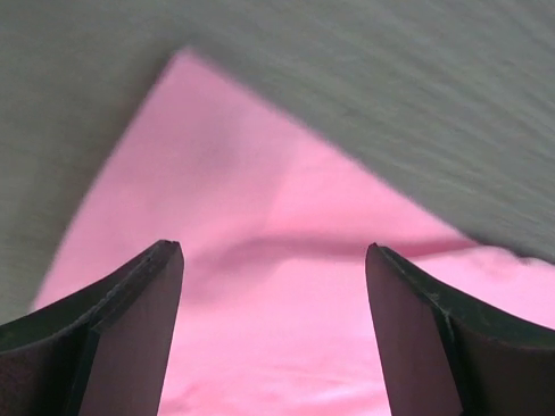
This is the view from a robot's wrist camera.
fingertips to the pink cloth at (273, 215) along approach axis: 6.0 centimeters
